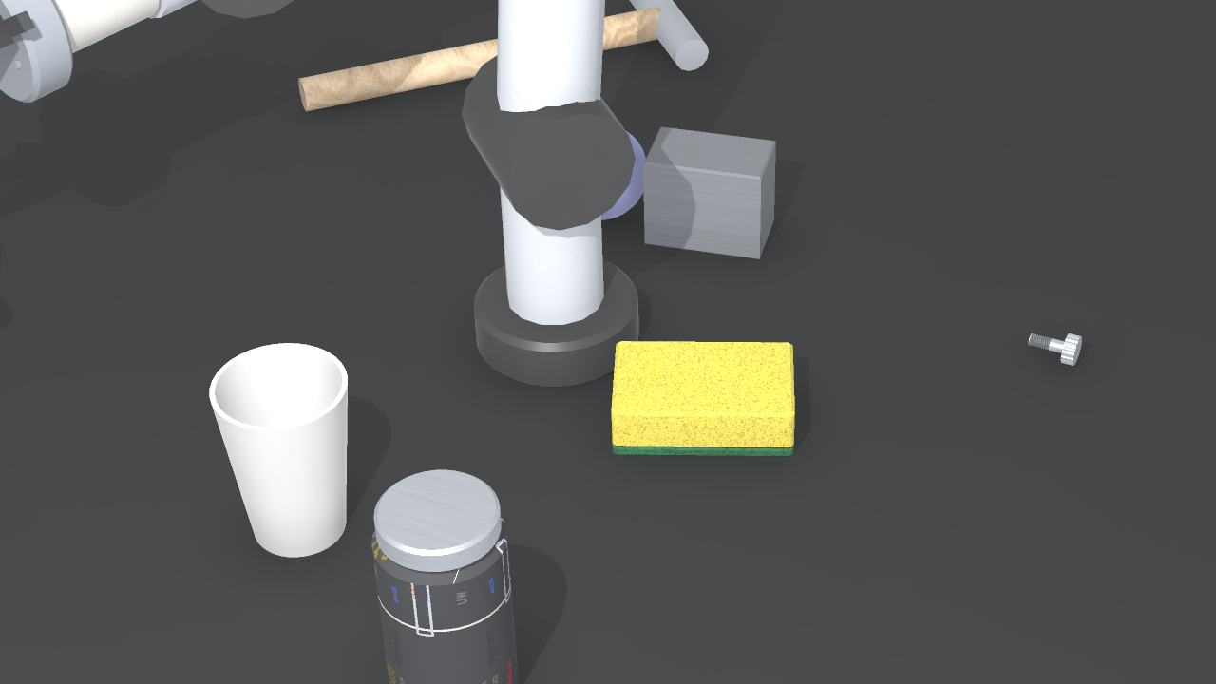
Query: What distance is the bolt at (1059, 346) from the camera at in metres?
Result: The depth is 1.40 m.
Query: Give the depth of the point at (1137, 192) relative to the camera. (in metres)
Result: 1.55 m or so.
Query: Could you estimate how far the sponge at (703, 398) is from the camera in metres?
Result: 1.33 m.
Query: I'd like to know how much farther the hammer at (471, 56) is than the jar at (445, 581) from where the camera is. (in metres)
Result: About 0.57 m further away.
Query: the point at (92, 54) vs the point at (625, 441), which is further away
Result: That's the point at (92, 54).
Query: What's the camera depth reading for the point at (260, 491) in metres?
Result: Maybe 1.25 m.
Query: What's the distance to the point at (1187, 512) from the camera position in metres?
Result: Maybe 1.29 m.
